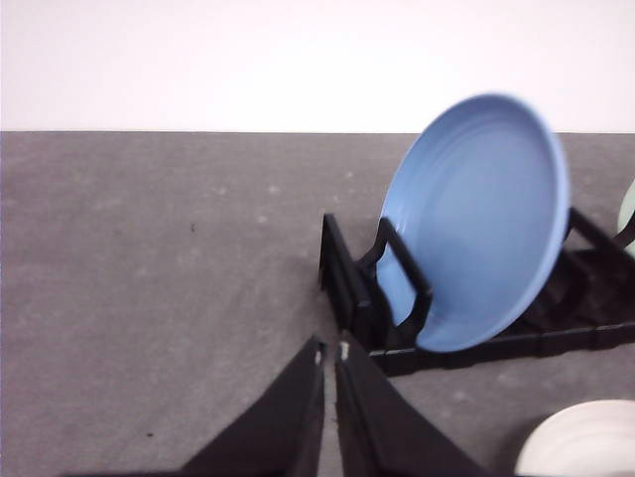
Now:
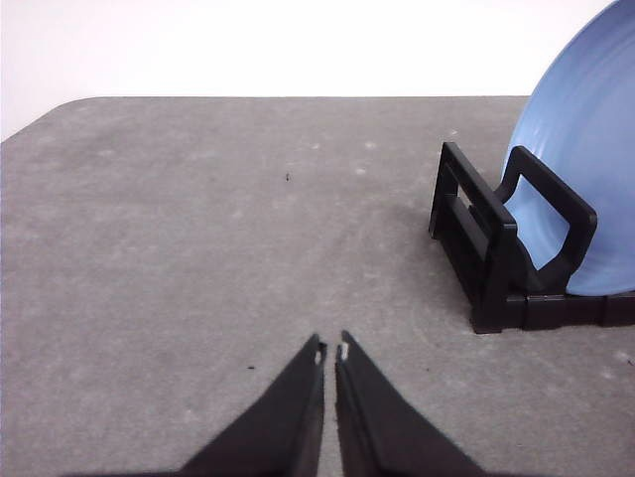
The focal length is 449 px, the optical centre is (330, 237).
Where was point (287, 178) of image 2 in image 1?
[192, 229]
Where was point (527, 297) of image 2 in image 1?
[386, 352]
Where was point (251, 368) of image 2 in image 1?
[150, 435]
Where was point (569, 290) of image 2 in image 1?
[417, 345]
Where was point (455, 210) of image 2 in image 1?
[334, 271]
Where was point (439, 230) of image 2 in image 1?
[325, 283]
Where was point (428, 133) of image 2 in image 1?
[326, 176]
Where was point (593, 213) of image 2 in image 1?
[430, 287]
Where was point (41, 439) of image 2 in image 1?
out of view
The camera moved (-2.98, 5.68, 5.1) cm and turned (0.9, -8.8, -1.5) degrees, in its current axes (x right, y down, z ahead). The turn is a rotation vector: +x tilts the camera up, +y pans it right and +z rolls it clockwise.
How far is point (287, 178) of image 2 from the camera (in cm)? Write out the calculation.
Same point in image 1: (192, 229)
Lens distortion: small
With the camera's turn undone = (192, 229) rotated by (-0.9, 8.8, 1.5) degrees = (265, 234)
Parallax in y = 234 - 178 = 56 px
Pixels from centre = 234 - 237 = -3 px
Depth = (focal length · move down - pixels from centre · move ahead) / parallax = (449 · 5.68 - (-3) · 5.1) / 56 = (2550.32 - (-15.3)) / 56 = 2565.62 / 56 = 45.8 cm
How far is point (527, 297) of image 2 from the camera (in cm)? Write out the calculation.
Same point in image 1: (386, 352)
Lens distortion: small
With the camera's turn undone = (386, 352) rotated by (-0.9, 8.8, 1.5) degrees = (455, 366)
Parallax in x = 455 - 527 = -72 px
Pixels from centre = 455 - 330 = 125 px
Depth = (focal length · move right - pixels from centre · move ahead) / parallax = (449 · (-2.98) - 125 · 5.1) / (-72) = (-1338.02 - 637.5) / (-72) = -1975.52 / (-72) = 27.4 cm
